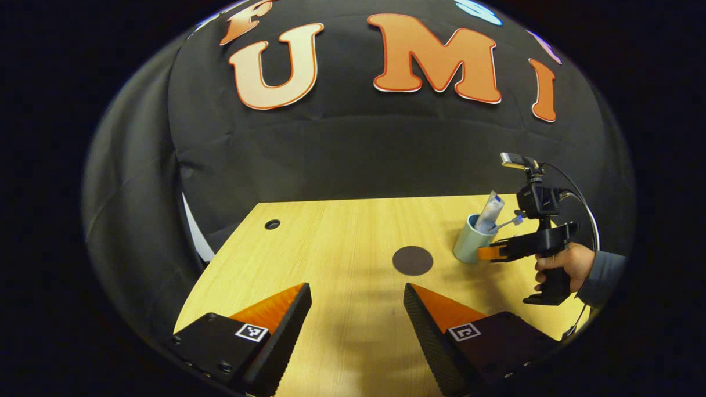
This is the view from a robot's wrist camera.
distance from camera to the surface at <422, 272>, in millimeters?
That's 372 millimeters.

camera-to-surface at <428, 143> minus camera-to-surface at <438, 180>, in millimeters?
That's about -81 millimeters.

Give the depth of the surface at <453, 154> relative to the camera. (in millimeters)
Approximately 530 millimeters.

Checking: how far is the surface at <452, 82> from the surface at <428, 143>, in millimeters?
Straight line: 244 millimeters.

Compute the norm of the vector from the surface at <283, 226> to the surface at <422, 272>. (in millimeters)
Estimated: 441 millimeters.

